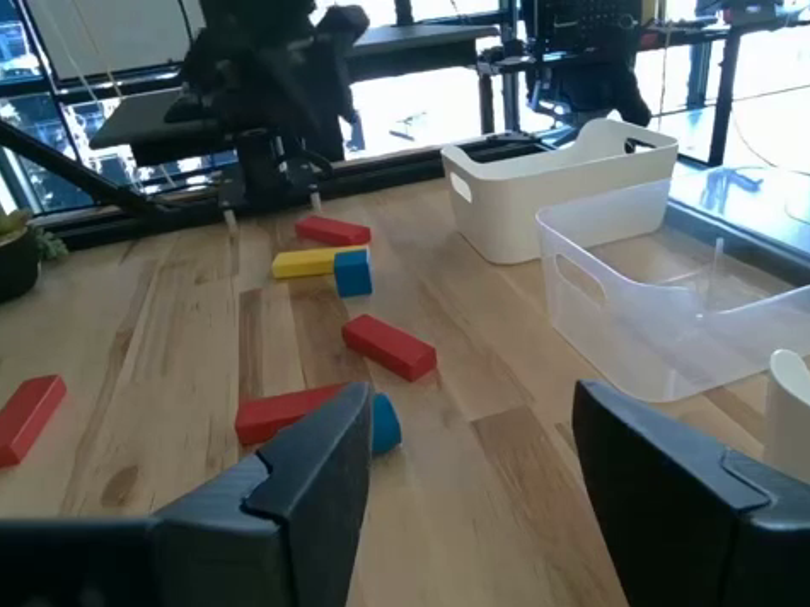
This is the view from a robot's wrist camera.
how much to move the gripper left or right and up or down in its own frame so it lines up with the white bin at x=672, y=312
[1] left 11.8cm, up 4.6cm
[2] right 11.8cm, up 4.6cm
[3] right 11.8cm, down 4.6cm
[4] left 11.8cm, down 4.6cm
[3]
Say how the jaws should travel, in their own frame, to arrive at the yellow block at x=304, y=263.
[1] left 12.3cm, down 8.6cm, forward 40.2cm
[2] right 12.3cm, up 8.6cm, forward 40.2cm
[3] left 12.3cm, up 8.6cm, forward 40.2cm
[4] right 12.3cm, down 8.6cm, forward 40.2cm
[1]
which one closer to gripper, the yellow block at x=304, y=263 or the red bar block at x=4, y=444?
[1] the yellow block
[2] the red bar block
[2]
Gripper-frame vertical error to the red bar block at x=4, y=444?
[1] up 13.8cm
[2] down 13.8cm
[2]
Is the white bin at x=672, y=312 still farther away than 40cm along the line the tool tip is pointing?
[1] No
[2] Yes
[1]
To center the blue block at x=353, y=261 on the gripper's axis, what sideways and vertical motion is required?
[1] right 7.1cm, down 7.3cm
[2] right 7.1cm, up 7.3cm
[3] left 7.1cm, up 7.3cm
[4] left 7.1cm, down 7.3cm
[4]
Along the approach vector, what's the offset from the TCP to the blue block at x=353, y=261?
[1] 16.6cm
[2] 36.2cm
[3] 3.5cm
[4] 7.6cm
[2]
